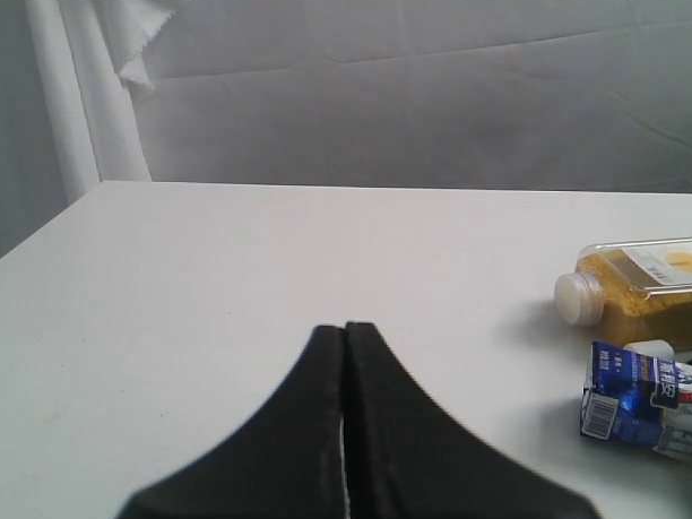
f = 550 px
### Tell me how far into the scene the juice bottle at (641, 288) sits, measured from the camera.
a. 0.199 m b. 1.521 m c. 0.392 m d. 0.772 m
c.

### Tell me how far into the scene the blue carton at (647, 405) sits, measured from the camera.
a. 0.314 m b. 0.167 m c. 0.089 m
a.

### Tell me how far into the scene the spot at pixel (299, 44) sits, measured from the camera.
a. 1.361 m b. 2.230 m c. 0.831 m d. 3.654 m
c.

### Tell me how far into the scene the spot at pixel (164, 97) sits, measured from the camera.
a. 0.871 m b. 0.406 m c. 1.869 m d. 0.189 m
a.

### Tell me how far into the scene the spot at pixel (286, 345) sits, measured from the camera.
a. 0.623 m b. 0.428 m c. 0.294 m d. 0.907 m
b.

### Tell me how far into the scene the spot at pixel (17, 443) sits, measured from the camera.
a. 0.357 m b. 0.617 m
a.

